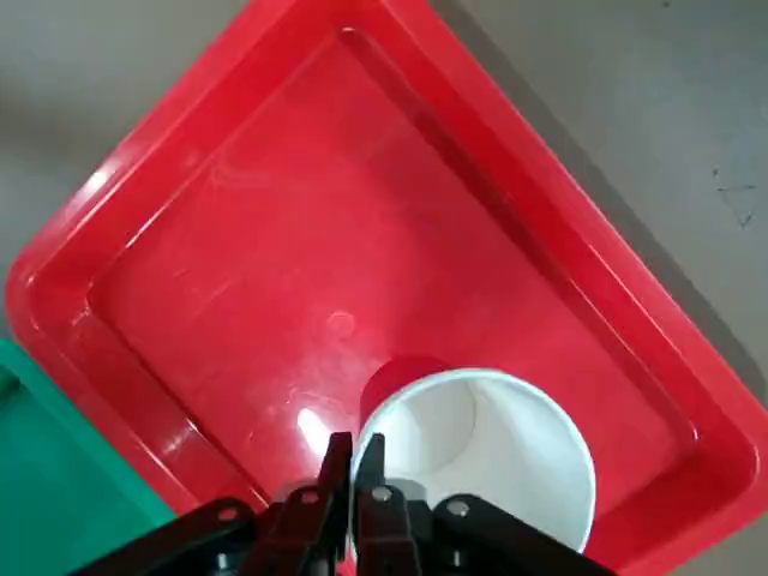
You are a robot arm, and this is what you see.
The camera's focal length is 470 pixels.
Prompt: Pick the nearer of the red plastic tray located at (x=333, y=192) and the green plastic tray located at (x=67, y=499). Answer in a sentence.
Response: The red plastic tray is nearer the lens.

